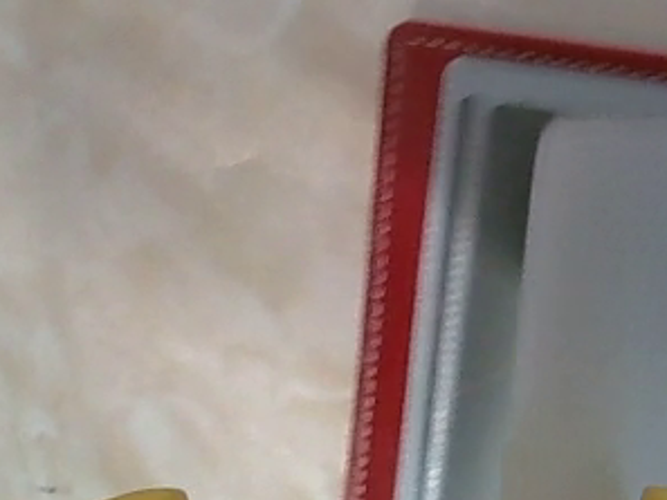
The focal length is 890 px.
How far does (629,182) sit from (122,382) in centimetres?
13.5

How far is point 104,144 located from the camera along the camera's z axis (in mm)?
196

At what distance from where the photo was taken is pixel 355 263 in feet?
0.532

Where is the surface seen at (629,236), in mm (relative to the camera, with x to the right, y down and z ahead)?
(38, -2, 111)

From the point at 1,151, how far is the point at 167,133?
0.056 meters

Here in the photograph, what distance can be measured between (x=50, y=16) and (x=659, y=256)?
0.479ft

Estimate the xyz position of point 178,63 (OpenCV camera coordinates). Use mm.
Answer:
(-31, -37, 178)

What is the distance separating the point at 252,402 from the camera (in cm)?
18.4

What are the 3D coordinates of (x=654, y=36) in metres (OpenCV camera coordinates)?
(0.046, -0.031, 0.123)

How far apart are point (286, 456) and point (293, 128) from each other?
0.217 ft

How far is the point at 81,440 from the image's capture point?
220mm

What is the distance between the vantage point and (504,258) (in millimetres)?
141

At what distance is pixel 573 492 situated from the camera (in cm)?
11.6

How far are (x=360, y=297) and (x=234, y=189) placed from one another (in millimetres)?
35

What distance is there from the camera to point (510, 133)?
5.26 inches

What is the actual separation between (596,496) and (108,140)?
12.8 centimetres

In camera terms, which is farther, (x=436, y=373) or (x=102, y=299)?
(x=102, y=299)

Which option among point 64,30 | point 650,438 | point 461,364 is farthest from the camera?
point 64,30

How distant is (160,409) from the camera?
0.201 m

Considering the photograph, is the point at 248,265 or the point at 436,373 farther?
the point at 248,265

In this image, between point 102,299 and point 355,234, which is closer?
point 355,234

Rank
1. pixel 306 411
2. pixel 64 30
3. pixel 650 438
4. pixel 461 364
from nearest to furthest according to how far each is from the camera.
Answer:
pixel 650 438
pixel 461 364
pixel 306 411
pixel 64 30

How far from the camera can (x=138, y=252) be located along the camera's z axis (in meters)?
0.196
